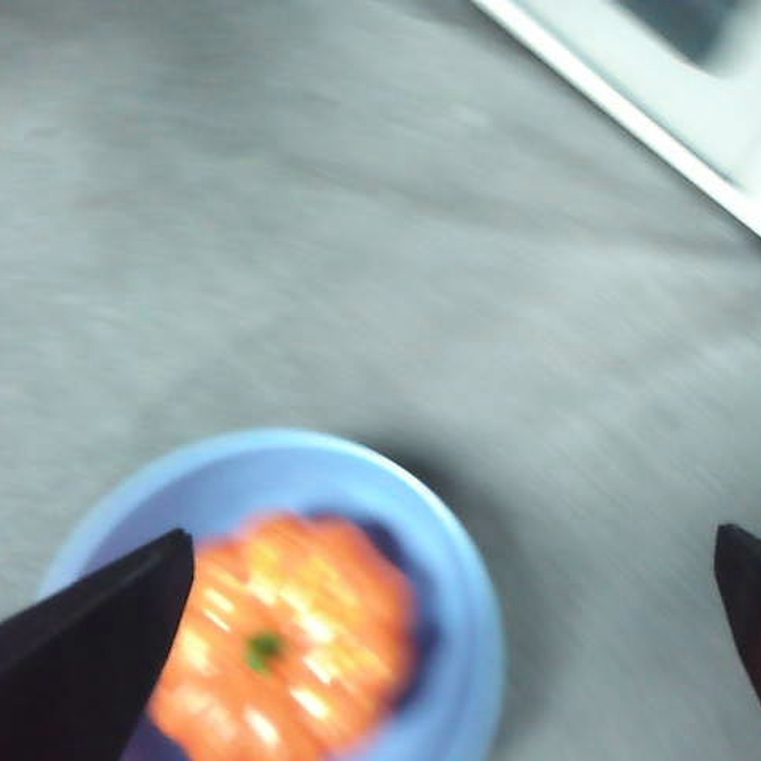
What move do the gripper fingers need, in their own frame, to reach the orange pumpkin?
(a) left by 1.9 inches, up by 3.2 inches, forward by 2.5 inches
(b) right by 1.9 inches, down by 3.2 inches, forward by 2.5 inches
(c) left by 1.9 inches, down by 3.2 inches, forward by 2.5 inches
(d) right by 1.9 inches, up by 3.2 inches, forward by 2.5 inches
-> (c) left by 1.9 inches, down by 3.2 inches, forward by 2.5 inches
Could you tell me how far to the left or right the wide blue bowl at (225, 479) is from the fingers?
(a) left by 3.1 inches
(b) right by 3.1 inches
-> (a) left by 3.1 inches
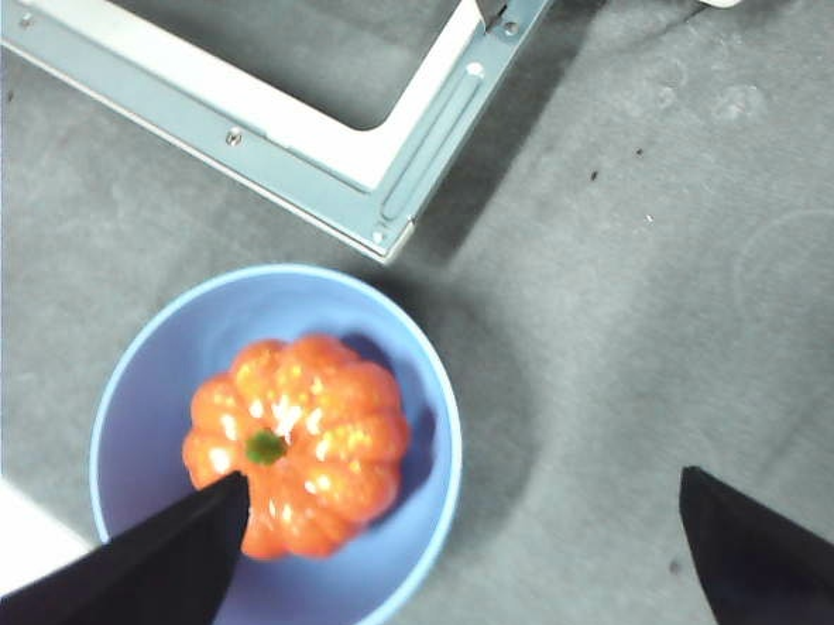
What move do the gripper fingers need, in their own frame, to reach the wide blue bowl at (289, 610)?
(a) right by 2.5 inches, up by 4.2 inches, forward by 3.1 inches
(b) left by 2.5 inches, down by 4.2 inches, forward by 3.1 inches
(c) right by 2.5 inches, down by 4.2 inches, forward by 3.1 inches
(d) left by 2.5 inches, up by 4.2 inches, forward by 3.1 inches
-> (b) left by 2.5 inches, down by 4.2 inches, forward by 3.1 inches
Could you tell me how far to the left or right the orange pumpkin is from the fingers?
(a) right by 2.2 inches
(b) left by 2.2 inches
-> (b) left by 2.2 inches
